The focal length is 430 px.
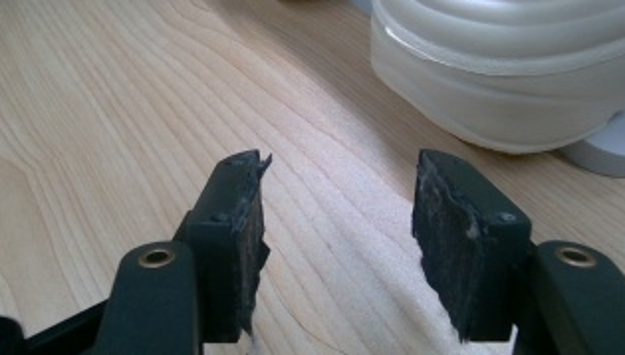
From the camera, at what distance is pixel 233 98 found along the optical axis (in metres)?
0.20

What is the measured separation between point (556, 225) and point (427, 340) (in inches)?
2.29

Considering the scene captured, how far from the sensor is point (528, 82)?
0.11m

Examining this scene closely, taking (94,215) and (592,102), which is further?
(94,215)

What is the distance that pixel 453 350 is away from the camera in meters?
0.13

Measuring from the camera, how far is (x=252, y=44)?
0.21 m

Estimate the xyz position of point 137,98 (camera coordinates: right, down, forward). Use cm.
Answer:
(-8.5, -3.9, 20.7)

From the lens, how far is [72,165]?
192 millimetres

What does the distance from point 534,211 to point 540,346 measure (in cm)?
9.0

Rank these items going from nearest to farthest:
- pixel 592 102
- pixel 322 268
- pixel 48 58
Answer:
pixel 592 102 → pixel 322 268 → pixel 48 58

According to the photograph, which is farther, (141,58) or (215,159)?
(141,58)

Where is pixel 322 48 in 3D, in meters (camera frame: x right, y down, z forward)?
(0.005, -0.062, 0.204)

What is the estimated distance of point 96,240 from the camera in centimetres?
17.0

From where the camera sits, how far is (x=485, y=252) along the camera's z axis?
0.07 m

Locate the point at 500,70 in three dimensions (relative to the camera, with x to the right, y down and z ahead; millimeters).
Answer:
(49, -28, 113)

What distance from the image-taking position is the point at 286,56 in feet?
0.67

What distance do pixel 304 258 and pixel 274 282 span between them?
13mm

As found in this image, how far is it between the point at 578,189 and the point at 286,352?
4.43 inches

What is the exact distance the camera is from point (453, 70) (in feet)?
0.39

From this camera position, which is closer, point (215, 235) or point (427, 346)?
point (215, 235)

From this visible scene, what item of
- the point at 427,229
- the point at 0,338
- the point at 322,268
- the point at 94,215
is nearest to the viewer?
the point at 0,338
